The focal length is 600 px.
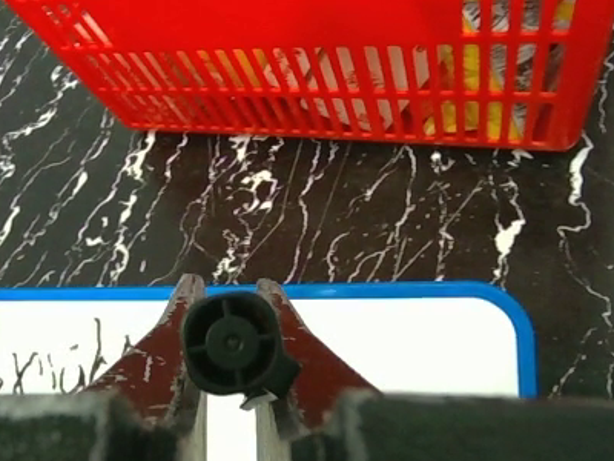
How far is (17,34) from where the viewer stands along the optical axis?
2.411ft

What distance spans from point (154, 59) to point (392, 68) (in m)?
0.18

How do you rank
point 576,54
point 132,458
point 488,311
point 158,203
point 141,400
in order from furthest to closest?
1. point 158,203
2. point 576,54
3. point 488,311
4. point 141,400
5. point 132,458

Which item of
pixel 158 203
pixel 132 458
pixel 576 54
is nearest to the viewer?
pixel 132 458

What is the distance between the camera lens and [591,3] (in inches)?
11.98

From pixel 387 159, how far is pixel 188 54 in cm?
16.7

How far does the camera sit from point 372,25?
1.161ft

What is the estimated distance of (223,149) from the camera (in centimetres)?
51.4

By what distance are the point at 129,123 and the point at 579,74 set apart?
366 millimetres

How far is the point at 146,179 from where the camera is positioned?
51.8cm

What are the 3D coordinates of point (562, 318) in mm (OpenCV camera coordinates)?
(146, 51, 361)

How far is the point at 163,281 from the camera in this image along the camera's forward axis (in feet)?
1.48

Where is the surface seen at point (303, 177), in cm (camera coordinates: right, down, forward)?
(-0.4, -4.1, 47.3)

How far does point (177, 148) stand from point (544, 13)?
32.2 cm

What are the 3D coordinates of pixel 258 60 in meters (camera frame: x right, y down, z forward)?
(-0.034, -0.117, 0.412)

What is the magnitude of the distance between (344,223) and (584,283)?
156mm

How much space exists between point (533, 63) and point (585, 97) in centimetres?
4.5

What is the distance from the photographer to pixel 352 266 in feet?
1.37

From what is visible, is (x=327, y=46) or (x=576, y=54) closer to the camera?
(x=576, y=54)

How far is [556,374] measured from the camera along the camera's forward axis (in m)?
0.34

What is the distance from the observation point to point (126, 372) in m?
0.09

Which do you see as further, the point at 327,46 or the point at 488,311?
the point at 327,46
